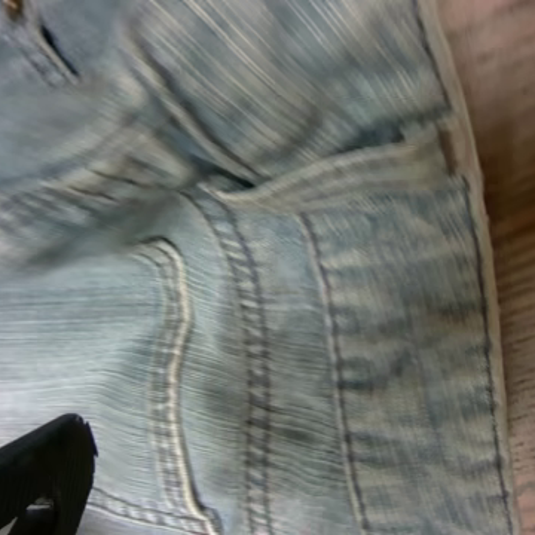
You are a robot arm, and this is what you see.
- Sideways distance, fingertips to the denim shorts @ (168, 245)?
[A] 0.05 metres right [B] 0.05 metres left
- [B]
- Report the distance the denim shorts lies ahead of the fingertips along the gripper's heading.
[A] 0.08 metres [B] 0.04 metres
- [A]
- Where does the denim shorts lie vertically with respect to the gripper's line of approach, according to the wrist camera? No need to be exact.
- 0.01 metres up.
